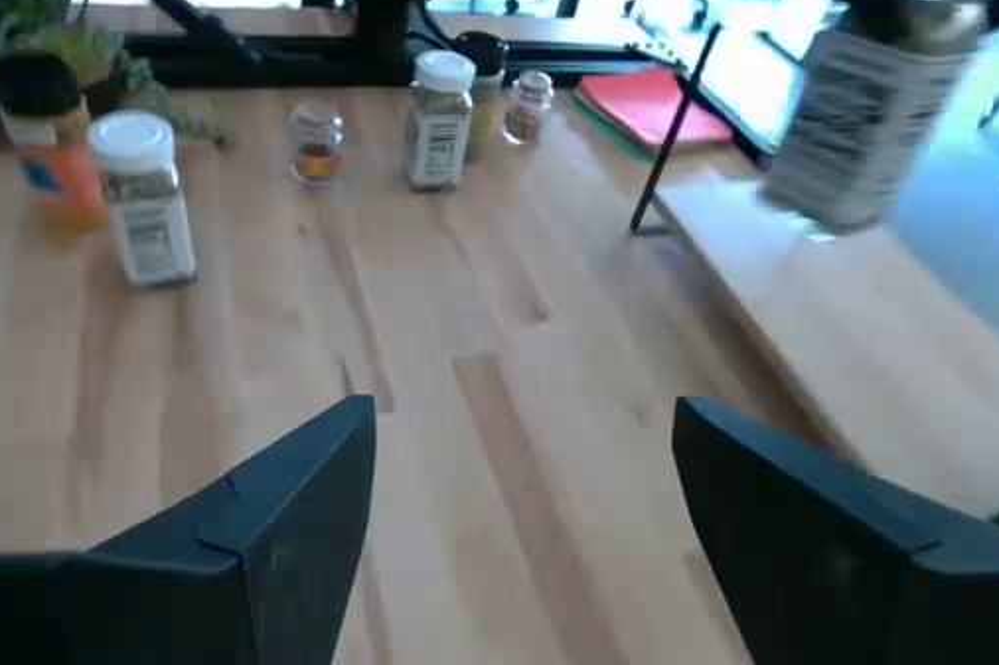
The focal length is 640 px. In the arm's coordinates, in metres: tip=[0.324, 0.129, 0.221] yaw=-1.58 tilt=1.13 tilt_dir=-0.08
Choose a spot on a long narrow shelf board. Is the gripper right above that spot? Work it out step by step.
Long narrow shelf board: at (932, 405)
Where the gripper would land: below the picture
Offset right in the picture ~ 0.321 m
Offset up in the picture ~ 0.179 m
Picture right, in the arm's axes = (cos(yaw), sin(yaw)) = (cos(-1.58), sin(-1.58)) = (-0.009, -1.000)
Picture up, in the arm's axes = (-sin(yaw), cos(yaw)) = (1.000, -0.009)
Move = offset right * picture right + offset up * picture up = 0.321 * (-0.009, -1.000) + 0.179 * (1.000, -0.009) = (0.176, -0.323) m
Target = tip + move = (0.324, 0.129) + (0.176, -0.323) = (0.500, -0.194) m
Length of the move = sqrt(0.176**2 + (-0.323)**2) = 0.368 m
Lined up (within 0.02 m)? 0.368 >= 0.02, so no
